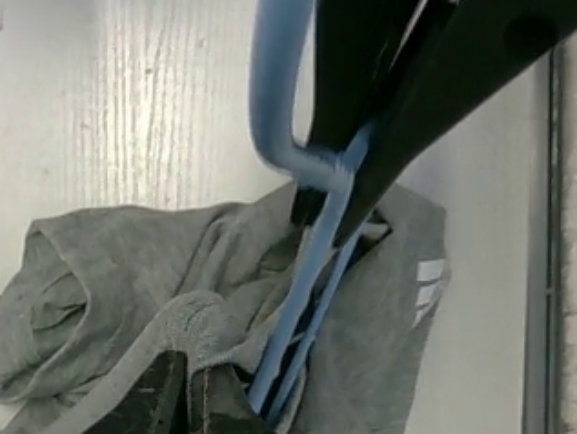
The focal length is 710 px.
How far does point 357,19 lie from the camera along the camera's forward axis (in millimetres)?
127

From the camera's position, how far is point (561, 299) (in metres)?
0.378

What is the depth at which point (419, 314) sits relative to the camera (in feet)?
1.162

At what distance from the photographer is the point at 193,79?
0.362m

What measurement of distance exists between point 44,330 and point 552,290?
10.08 inches

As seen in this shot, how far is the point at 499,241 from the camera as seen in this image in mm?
379

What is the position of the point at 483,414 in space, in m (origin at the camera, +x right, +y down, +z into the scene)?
(0.101, 0.104, 0.375)

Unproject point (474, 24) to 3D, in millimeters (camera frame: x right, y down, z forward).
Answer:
(29, -30, 118)

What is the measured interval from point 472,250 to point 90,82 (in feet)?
0.695

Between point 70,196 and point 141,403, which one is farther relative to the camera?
point 70,196

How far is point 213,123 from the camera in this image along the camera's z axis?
362 mm

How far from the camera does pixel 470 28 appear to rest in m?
0.118

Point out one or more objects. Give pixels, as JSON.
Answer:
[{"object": "hanger", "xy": [288, 24]}]

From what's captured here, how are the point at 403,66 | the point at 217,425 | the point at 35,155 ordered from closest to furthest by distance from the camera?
the point at 217,425
the point at 403,66
the point at 35,155

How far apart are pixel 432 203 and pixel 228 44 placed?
12.8 centimetres

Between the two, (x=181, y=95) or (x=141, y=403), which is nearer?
(x=141, y=403)

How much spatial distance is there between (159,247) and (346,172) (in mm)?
195

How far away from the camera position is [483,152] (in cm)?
37.9
